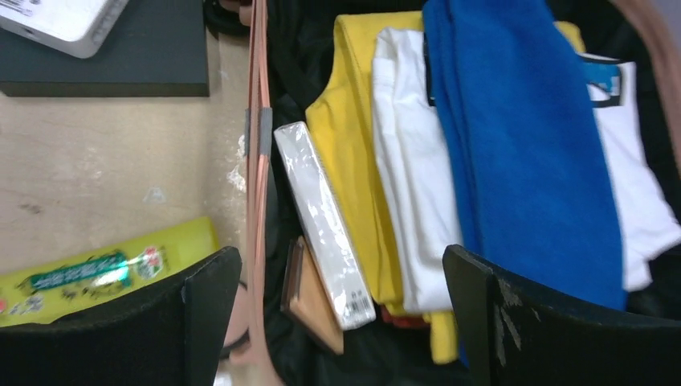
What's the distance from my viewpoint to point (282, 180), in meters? Somewhere near 0.295 meters.
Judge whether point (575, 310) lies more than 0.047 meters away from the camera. yes
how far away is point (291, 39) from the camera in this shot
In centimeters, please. Roughly 32.4 centimeters.
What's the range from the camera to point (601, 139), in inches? Its depth is about 11.0 inches.
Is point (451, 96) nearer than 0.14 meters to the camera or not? no
